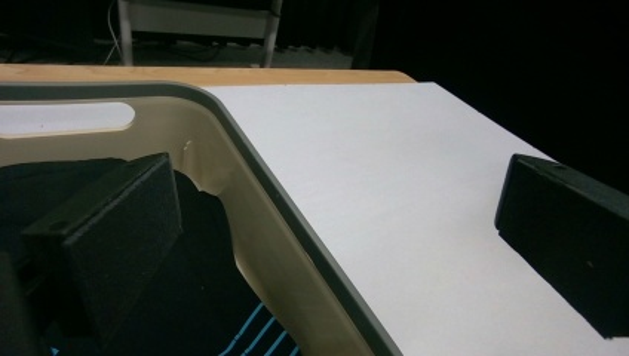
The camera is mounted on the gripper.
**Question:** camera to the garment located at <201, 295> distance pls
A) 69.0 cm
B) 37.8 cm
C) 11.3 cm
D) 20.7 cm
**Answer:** D

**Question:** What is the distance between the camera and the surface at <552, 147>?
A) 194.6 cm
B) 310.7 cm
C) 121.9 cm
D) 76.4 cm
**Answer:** D

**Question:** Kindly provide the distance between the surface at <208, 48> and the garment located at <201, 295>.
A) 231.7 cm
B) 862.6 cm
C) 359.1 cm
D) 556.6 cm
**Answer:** A

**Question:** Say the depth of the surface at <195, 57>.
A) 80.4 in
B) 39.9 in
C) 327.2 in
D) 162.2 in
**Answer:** A

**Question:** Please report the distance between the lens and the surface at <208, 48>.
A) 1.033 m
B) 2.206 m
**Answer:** B

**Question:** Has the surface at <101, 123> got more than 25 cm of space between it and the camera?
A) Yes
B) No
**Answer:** A

